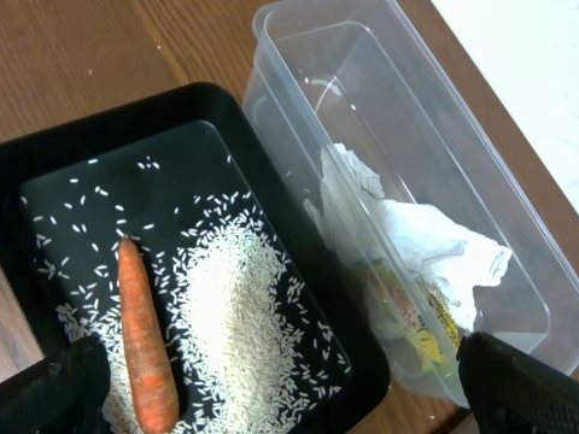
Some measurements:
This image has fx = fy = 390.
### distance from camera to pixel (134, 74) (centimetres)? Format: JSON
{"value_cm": 33.3}

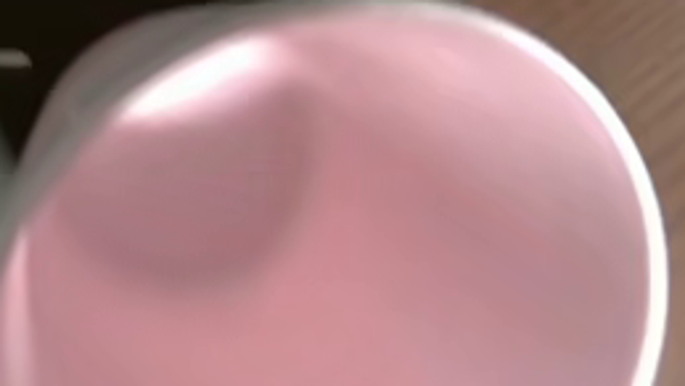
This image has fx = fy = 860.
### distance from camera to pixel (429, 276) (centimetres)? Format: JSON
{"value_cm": 13.2}

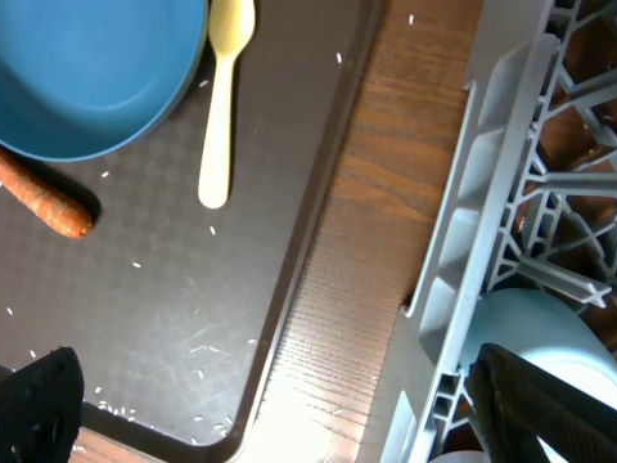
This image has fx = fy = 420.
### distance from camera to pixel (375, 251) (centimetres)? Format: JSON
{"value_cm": 30.2}

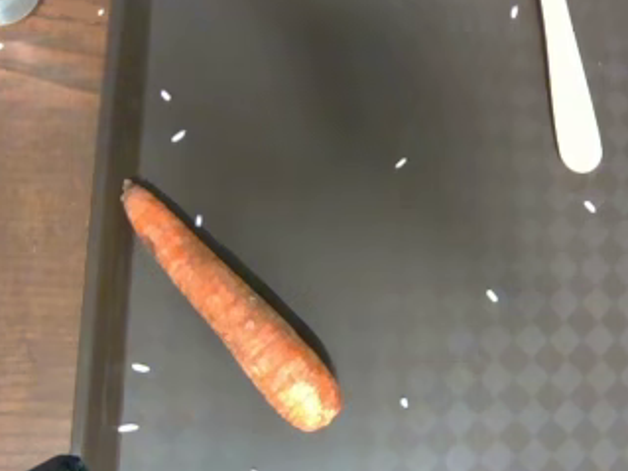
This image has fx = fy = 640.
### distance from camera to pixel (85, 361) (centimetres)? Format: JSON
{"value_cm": 27.4}

